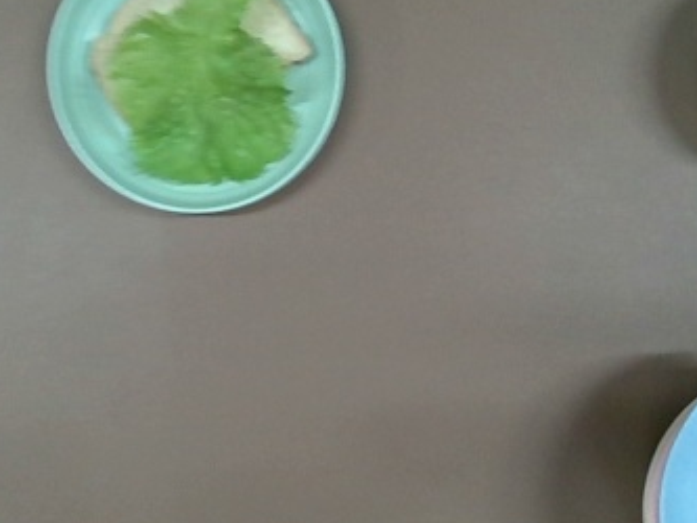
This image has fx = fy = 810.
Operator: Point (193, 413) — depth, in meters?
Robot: ~0.568 meters
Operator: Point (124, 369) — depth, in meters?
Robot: ~0.565 meters
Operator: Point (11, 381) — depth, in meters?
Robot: ~0.560 meters
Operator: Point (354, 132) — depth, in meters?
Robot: ~0.578 meters
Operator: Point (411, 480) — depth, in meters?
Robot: ~0.577 meters
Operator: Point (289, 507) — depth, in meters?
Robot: ~0.571 meters
